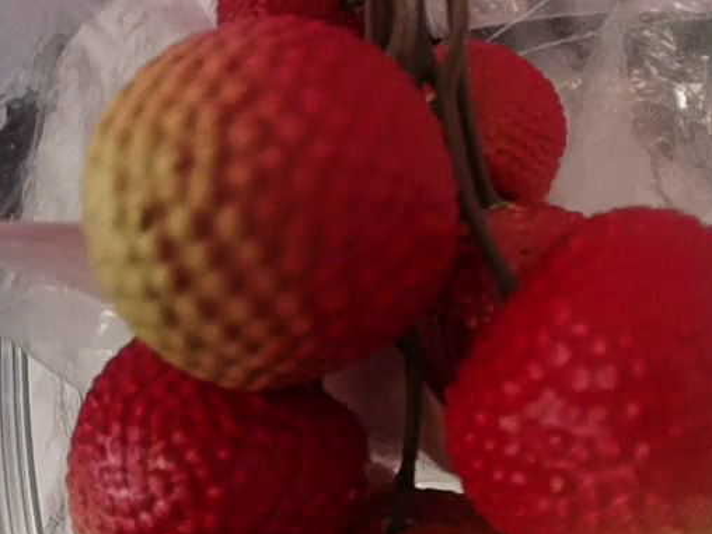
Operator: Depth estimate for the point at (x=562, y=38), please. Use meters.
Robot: It's 0.182 meters away.
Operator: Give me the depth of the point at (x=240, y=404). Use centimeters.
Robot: About 4.9 centimeters from the camera.
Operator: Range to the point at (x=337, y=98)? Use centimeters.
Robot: About 4.1 centimeters from the camera.
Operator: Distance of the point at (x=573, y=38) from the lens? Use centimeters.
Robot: 18.0 centimeters, roughly.
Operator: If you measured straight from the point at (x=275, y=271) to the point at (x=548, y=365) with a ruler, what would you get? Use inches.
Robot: Roughly 1.0 inches.
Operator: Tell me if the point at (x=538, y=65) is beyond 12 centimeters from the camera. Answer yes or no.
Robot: Yes.
